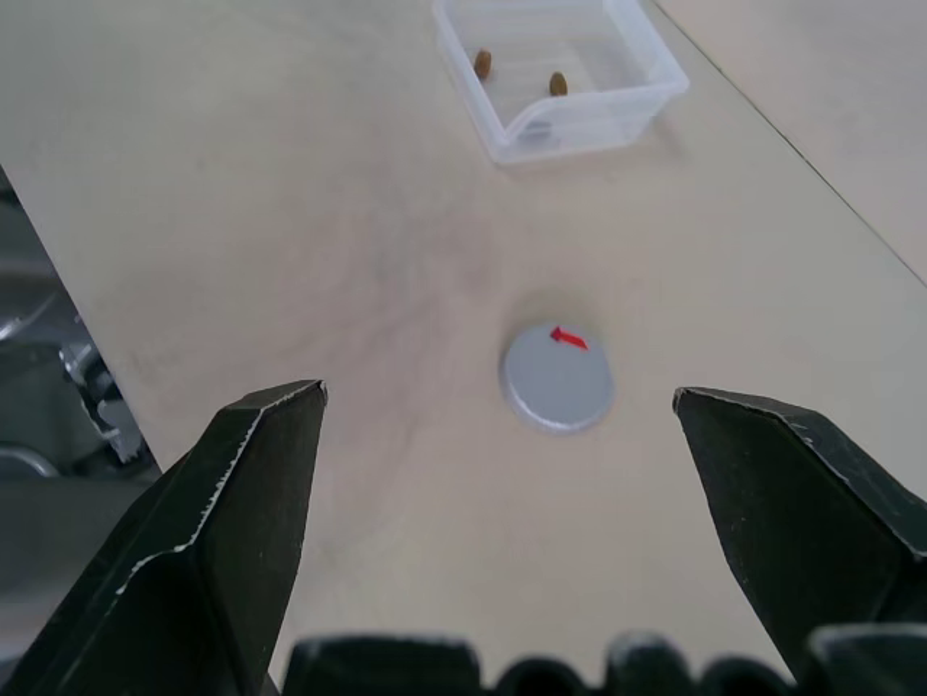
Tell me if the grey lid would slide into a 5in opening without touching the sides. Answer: Yes
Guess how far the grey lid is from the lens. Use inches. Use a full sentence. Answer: The distance between the camera and the grey lid comes out to 10.7in.
